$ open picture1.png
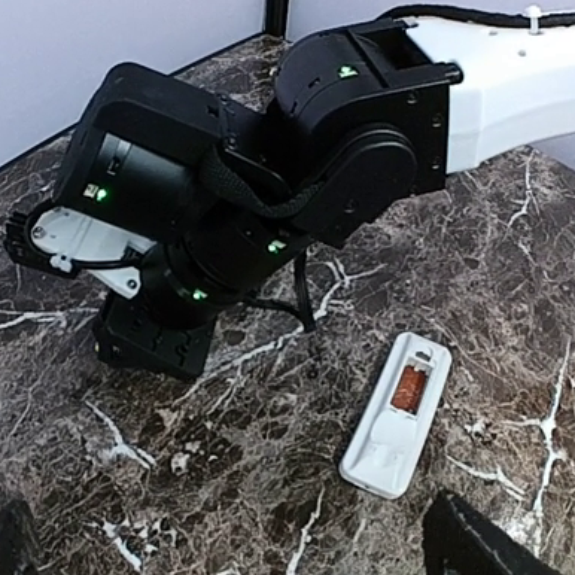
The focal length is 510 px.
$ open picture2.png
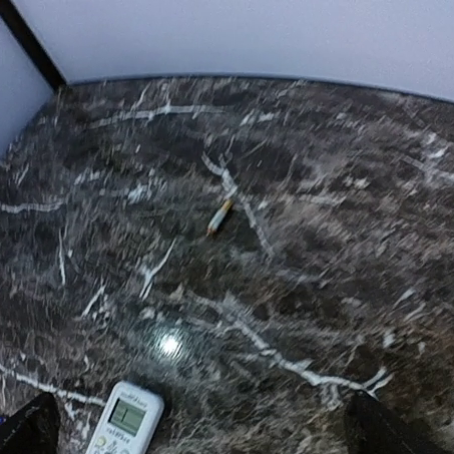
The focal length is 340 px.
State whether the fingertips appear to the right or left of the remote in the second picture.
right

